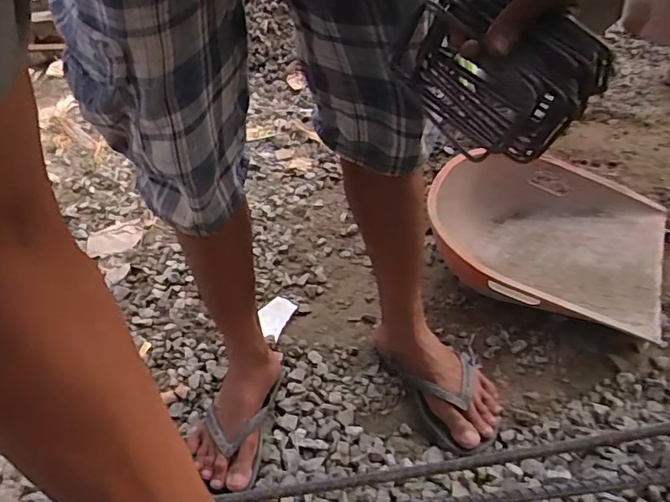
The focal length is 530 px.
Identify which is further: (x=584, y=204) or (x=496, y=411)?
(x=584, y=204)

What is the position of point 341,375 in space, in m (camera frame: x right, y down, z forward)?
(0.009, 0.210, 0.894)

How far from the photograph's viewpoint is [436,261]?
1.055 metres

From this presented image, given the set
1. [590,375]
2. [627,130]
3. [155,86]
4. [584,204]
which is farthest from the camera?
[627,130]

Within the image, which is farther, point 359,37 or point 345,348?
point 345,348

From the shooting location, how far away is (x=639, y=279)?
957 mm

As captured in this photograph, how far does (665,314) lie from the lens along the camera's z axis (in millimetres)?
931

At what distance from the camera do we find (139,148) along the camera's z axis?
22.64 inches

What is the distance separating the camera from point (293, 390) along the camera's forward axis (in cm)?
88.2

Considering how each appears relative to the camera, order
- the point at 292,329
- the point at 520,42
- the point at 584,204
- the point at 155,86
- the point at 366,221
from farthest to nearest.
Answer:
the point at 584,204 > the point at 292,329 > the point at 366,221 > the point at 155,86 > the point at 520,42

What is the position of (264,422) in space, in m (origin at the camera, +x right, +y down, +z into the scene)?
(-0.113, 0.271, 0.832)

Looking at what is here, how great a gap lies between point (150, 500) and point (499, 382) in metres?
0.715

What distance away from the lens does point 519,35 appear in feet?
1.425

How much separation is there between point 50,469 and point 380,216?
1.929ft

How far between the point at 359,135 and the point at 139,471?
50.6 centimetres

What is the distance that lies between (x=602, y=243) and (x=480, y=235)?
0.699 feet

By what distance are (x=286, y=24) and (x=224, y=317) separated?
3.874 ft

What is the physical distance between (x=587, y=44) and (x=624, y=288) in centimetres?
65.2

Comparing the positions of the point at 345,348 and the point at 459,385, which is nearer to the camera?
the point at 459,385

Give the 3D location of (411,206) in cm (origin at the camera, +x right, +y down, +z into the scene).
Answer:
(10.6, -6.2, 75.8)

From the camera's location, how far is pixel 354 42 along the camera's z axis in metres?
0.581

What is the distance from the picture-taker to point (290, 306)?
3.338ft

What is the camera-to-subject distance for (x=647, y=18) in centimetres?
89.1
